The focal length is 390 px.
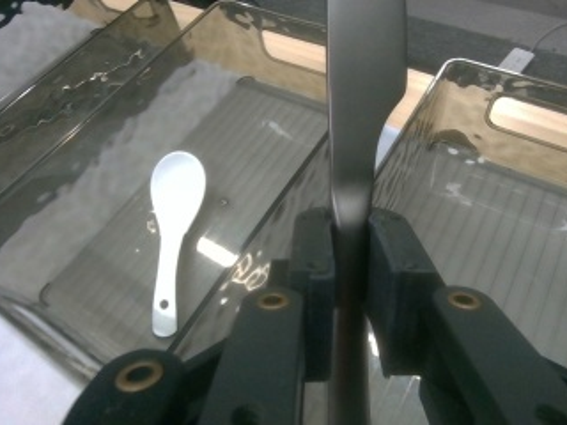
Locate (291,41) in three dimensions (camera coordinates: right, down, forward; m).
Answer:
(0.007, -0.137, 0.309)

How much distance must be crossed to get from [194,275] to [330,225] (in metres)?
0.207

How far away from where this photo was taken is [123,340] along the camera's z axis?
0.257 meters

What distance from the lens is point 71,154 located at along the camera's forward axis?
26.4 centimetres

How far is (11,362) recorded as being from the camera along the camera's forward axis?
0.867 ft

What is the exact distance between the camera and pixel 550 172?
0.860 ft

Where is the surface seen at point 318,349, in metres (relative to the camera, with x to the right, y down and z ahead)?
(0.007, 0.026, 0.071)

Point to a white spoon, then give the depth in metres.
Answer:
(174, 220), 0.283 metres

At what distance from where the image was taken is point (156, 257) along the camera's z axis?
286 mm

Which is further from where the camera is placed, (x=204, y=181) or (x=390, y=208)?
(x=204, y=181)

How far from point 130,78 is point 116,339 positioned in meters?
0.178

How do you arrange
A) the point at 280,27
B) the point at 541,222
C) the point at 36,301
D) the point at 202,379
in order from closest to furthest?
the point at 202,379, the point at 541,222, the point at 36,301, the point at 280,27

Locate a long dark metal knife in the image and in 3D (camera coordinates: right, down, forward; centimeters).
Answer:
(364, 91), at (1.7, -2.5, 7.9)

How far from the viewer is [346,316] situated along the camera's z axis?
0.087 metres

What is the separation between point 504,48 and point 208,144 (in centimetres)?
135.6

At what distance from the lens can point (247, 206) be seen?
295 mm

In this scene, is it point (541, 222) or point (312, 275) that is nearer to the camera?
point (312, 275)

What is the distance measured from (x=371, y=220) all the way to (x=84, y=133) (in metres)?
0.245

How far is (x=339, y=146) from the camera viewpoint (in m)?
0.081
